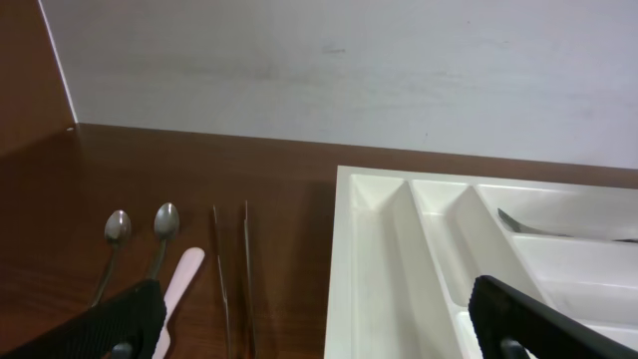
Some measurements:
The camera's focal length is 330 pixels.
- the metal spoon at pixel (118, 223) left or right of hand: left
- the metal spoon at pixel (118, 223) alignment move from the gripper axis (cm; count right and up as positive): -22.8, -13.1
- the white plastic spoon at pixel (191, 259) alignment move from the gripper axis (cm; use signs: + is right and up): -13.3, -14.8
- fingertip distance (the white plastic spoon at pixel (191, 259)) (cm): 27.7
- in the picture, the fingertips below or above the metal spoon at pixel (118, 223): below
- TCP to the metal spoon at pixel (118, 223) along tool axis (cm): 23.2
